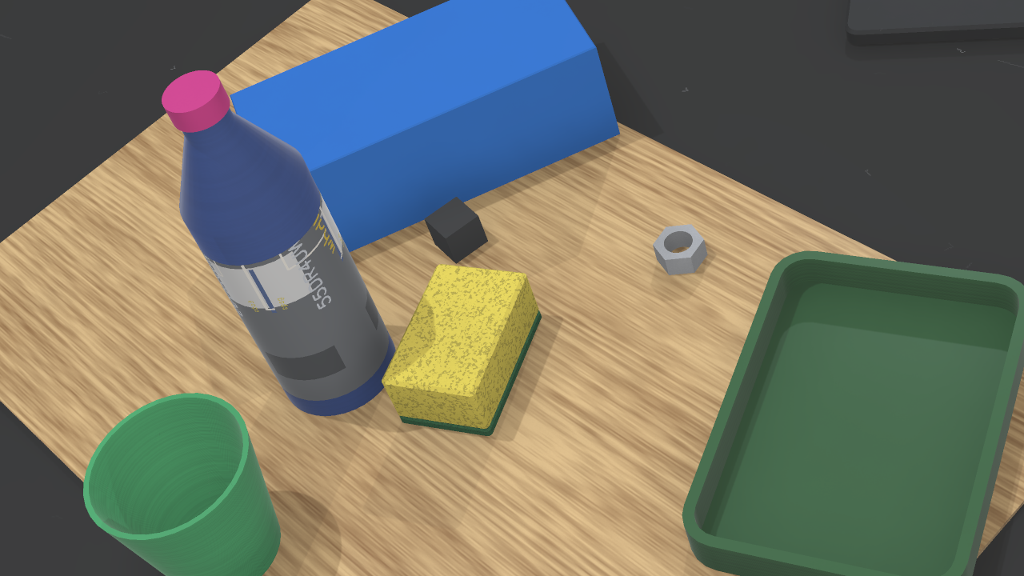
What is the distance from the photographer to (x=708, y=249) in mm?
900

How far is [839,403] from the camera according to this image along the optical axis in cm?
80.4

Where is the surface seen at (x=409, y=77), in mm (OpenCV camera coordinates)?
(-63, -129, 954)

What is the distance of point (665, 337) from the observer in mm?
865

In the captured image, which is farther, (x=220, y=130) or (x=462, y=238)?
(x=462, y=238)

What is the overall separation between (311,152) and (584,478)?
0.871ft

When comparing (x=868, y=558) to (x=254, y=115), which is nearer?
(x=868, y=558)

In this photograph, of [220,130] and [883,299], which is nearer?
[220,130]

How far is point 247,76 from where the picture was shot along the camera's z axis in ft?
3.672

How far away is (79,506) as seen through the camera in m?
0.896

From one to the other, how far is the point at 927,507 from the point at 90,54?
29.14 inches

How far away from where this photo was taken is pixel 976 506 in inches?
28.47

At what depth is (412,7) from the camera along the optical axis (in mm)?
1128

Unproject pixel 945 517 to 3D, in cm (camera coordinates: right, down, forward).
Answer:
(20.7, 11.0, 74.6)

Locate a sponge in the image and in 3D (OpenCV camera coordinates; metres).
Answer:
[462, 349], at (-0.027, 0.033, 0.844)

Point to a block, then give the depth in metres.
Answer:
[456,230], 0.929 metres

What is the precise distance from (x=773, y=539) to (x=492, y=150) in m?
0.316

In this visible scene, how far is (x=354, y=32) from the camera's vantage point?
112.2 centimetres

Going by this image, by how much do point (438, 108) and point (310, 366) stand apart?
0.179 metres
